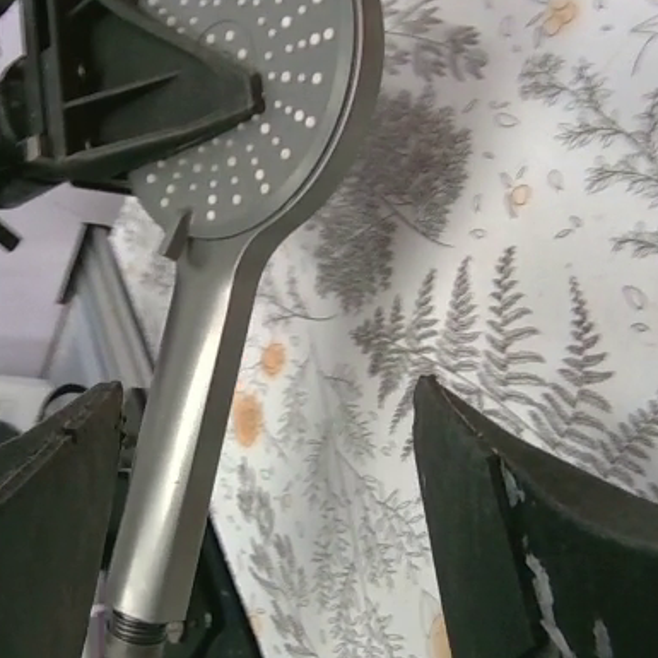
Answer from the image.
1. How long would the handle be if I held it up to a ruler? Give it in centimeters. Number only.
13.2
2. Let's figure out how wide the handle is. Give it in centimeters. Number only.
2.9
